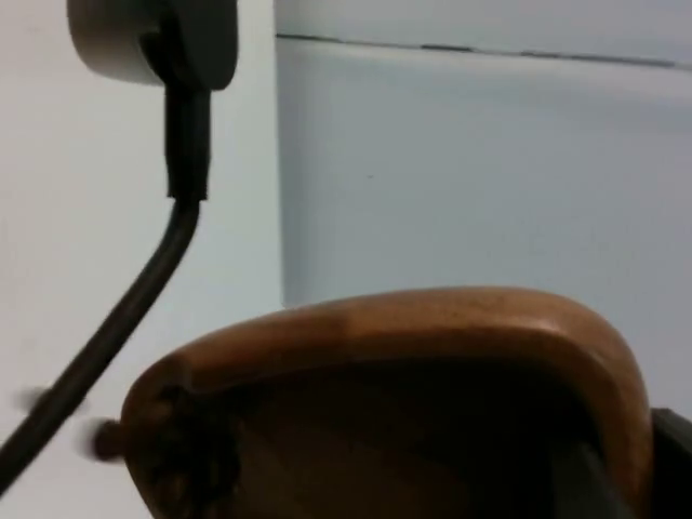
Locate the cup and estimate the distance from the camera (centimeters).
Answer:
(389, 401), 12.7 centimeters

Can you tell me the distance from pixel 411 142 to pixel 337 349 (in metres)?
0.458

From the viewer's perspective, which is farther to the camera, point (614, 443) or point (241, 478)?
point (241, 478)

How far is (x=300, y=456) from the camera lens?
0.447 feet

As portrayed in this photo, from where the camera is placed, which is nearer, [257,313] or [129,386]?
[129,386]

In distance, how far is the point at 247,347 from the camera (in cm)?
11.9

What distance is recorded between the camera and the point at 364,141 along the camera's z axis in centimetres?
57.2

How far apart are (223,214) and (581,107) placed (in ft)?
0.927

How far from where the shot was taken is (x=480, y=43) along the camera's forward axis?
49.5cm

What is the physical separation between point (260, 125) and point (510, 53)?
0.207 meters

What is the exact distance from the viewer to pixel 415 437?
5.07 inches

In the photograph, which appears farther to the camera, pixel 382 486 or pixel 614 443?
pixel 382 486

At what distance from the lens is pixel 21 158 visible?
36.4 centimetres

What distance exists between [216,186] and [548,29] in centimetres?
27.0

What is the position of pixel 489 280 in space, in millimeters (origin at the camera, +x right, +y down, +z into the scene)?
(123, 2, 559)

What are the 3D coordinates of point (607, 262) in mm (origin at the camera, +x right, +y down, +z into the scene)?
(200, -12, 507)

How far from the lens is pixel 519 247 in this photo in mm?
537

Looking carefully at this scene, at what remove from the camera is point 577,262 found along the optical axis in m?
0.518
